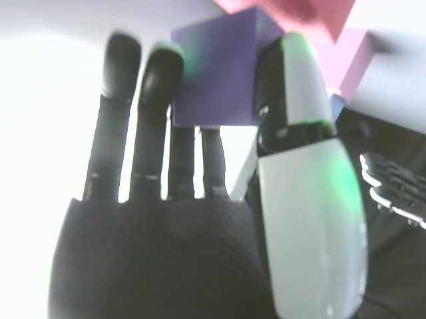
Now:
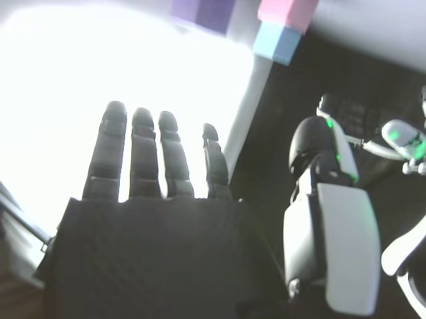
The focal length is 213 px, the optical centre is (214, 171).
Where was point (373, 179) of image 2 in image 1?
[381, 246]
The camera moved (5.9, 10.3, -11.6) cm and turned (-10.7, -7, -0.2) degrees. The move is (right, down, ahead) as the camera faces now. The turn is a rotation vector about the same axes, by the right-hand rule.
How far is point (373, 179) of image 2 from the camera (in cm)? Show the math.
Same point in image 1: (381, 246)
Lens distortion: too large to triangulate
Estimated depth ≈ 77.5 cm
